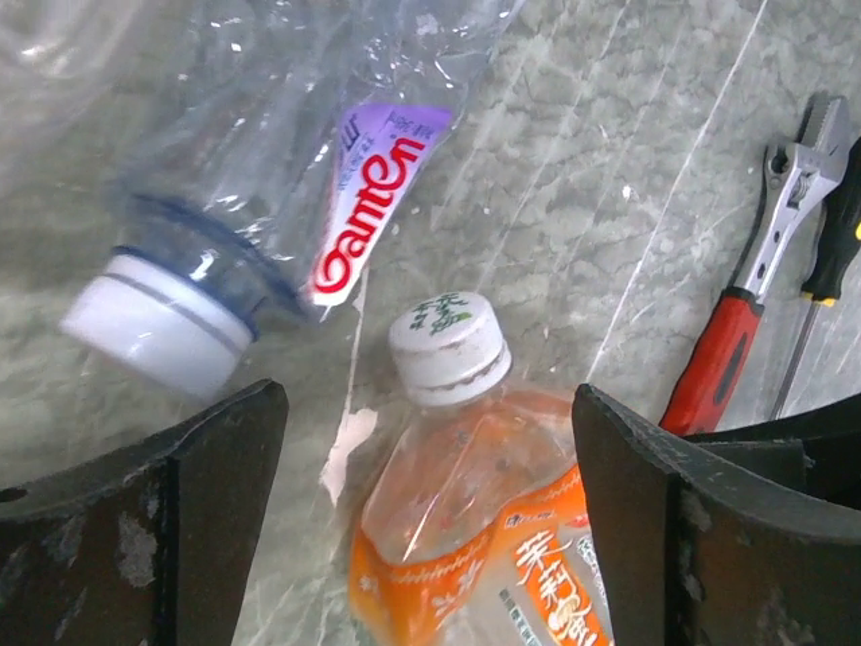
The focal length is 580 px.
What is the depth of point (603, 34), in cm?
21.3
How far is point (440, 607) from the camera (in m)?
0.156
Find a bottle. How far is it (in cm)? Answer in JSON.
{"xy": [264, 182], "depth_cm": 11.9}
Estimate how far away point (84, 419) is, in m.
0.141
